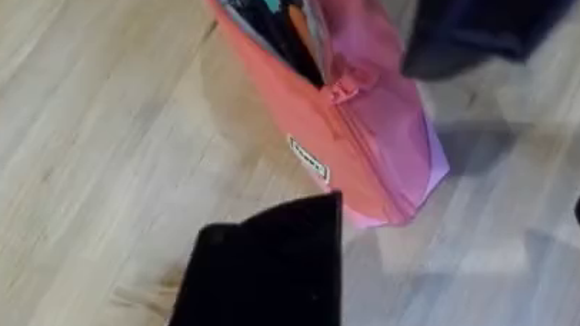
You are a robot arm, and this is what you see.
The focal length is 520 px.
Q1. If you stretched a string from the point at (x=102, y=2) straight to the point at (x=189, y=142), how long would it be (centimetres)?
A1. 15.8cm

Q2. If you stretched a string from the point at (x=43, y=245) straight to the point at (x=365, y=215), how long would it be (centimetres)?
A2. 24.1cm

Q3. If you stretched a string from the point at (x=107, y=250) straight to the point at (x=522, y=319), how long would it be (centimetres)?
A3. 28.8cm

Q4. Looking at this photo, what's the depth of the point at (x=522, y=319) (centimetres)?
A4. 31.1cm

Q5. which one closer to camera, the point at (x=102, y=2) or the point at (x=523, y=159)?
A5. the point at (x=523, y=159)

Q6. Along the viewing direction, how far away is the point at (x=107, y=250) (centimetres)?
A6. 39.0cm

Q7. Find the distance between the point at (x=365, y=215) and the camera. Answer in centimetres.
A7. 32.9cm

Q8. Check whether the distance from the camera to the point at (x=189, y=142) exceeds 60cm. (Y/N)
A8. N

